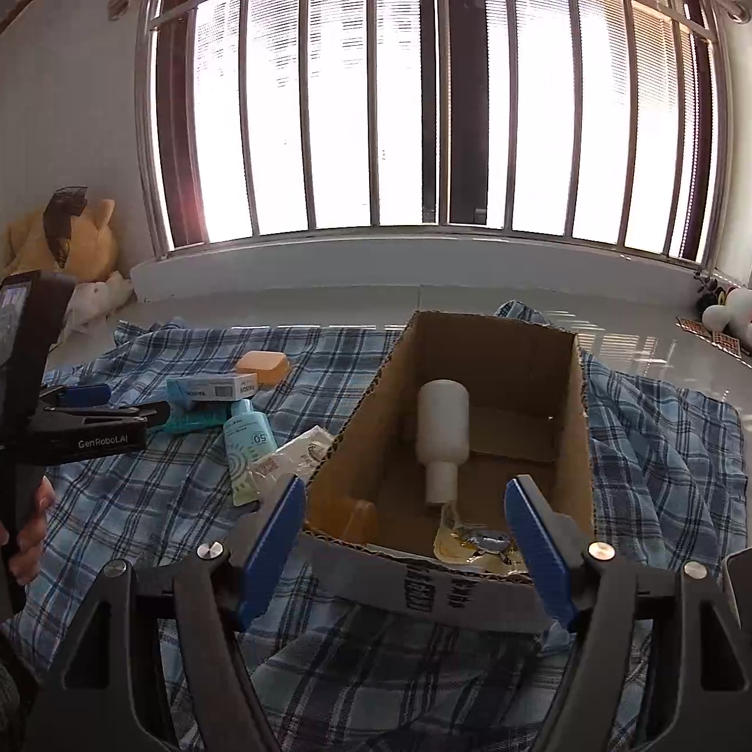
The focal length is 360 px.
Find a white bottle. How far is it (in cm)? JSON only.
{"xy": [441, 400], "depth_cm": 26.0}
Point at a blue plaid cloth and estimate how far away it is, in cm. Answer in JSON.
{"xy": [345, 674], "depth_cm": 14.8}
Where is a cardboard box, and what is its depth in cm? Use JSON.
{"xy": [521, 377], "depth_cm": 29.4}
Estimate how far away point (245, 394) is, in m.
0.331
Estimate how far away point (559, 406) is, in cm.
28.4
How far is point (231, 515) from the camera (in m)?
0.240
